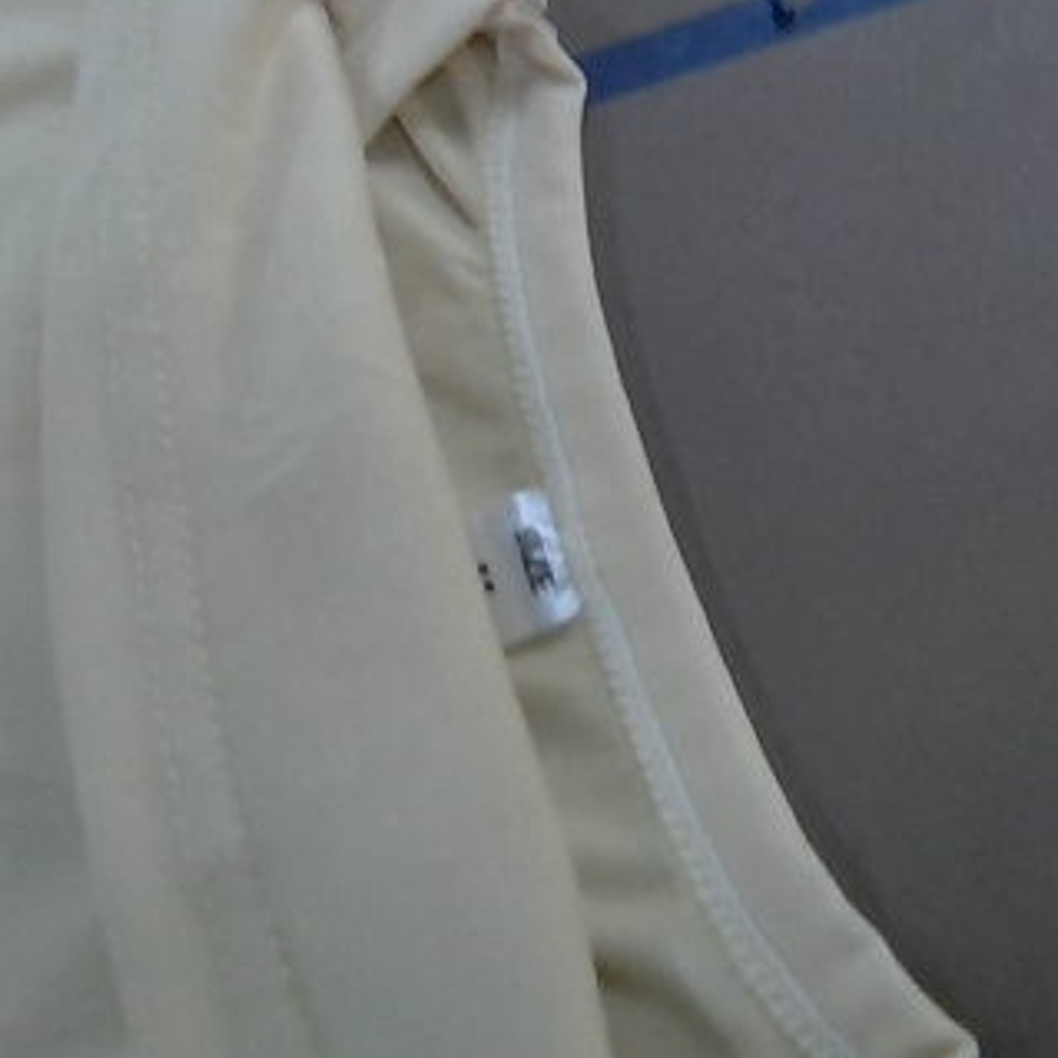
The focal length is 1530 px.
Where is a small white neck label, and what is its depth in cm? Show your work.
Location: (532, 598)
Edge pixels: (500, 501), (545, 633)
Apparent size = √((545 − 500)² + (633 − 501)²) = 139 px
Real size ≈ 2.0 cm
Distance from the camera = focal length × real size / apparent size = 1530 × 2.0 / 139 = 22.0 cm
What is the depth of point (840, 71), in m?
0.246
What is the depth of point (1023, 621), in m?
0.208
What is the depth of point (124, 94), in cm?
23.2
